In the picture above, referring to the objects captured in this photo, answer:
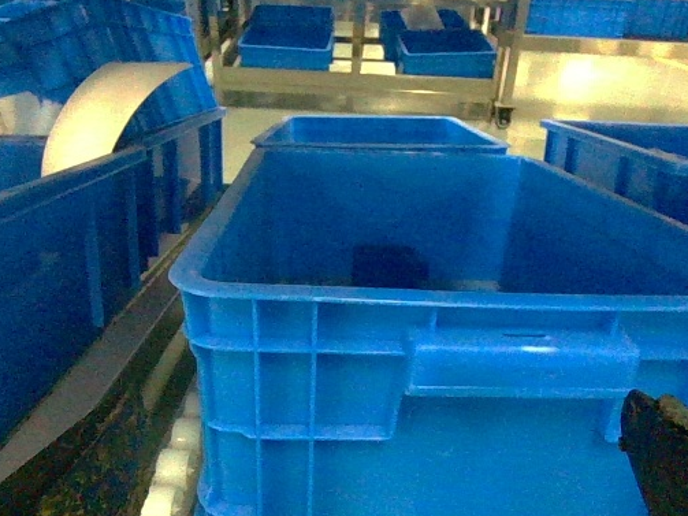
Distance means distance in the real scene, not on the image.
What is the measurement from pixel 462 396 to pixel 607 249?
0.265 metres

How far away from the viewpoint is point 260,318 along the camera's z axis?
24.4cm

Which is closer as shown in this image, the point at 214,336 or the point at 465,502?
the point at 214,336

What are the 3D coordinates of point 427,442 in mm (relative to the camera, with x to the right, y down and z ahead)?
(42, 93, 274)

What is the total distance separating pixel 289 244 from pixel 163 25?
43.1 cm

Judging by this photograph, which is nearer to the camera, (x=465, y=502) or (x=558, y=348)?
(x=558, y=348)

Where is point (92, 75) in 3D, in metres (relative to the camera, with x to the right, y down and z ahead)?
(-0.274, -0.198, 0.608)

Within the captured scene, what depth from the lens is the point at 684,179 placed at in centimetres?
62.5

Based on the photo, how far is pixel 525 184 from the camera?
623 millimetres

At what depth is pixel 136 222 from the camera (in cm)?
59.5

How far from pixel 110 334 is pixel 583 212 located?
16.99 inches

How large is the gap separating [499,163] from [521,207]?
0.056 m

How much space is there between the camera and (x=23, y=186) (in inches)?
15.21

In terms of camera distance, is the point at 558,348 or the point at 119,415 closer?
the point at 119,415

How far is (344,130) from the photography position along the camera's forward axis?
1.062m

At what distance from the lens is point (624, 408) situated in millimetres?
112

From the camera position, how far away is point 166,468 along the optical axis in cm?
37.1

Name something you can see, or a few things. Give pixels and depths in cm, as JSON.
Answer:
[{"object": "crate", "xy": [462, 357], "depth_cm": 23.7}]
